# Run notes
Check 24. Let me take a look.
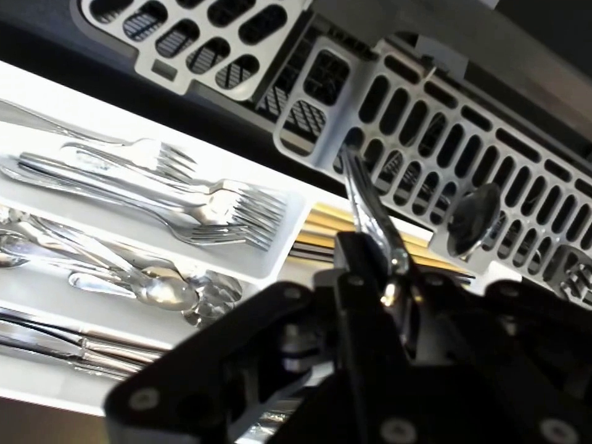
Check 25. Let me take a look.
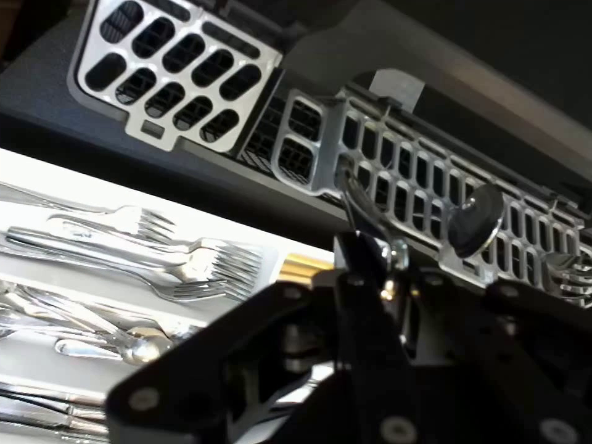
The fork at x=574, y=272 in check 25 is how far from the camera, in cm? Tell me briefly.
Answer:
Estimated at 33.2 centimeters.
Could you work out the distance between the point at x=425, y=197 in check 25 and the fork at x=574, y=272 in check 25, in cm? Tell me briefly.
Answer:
Roughly 14.4 centimeters.
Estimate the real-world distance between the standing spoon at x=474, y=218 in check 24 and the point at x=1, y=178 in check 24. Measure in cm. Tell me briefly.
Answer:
Approximately 33.4 centimeters.
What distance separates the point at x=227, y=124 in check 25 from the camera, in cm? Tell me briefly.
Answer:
26.3 centimeters from the camera.
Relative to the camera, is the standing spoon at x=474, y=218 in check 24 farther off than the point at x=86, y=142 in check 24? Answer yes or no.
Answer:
no
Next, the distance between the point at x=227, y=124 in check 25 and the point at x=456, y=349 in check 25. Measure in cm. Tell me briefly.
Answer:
About 20.0 centimeters apart.
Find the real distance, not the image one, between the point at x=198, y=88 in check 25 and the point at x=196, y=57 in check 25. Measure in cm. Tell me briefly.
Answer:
It comes to 1.6 centimeters.
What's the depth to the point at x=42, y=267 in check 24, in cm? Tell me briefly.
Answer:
The depth is 39.8 centimeters.
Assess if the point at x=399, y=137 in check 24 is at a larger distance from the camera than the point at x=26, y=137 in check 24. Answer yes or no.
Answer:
no
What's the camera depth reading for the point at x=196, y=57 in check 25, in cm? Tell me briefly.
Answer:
23.5 centimeters.
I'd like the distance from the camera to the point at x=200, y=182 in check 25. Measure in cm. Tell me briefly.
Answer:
Roughly 40.0 centimeters from the viewpoint.
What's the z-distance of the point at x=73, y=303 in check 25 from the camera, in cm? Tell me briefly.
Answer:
I'd estimate 39.8 centimeters.
